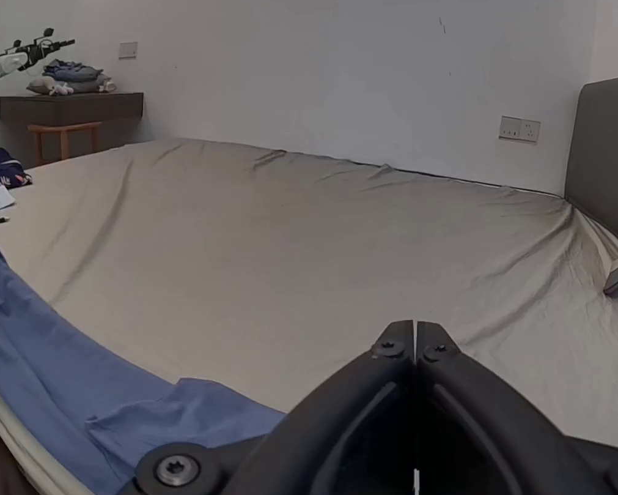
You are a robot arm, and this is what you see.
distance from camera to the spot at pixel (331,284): 57 centimetres
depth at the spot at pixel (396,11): 117 centimetres
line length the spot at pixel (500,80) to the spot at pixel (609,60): 46 centimetres
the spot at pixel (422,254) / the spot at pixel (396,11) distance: 111 centimetres
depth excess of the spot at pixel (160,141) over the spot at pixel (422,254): 97 centimetres
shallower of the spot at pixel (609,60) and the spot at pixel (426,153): The spot at pixel (609,60)
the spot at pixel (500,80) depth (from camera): 112 centimetres
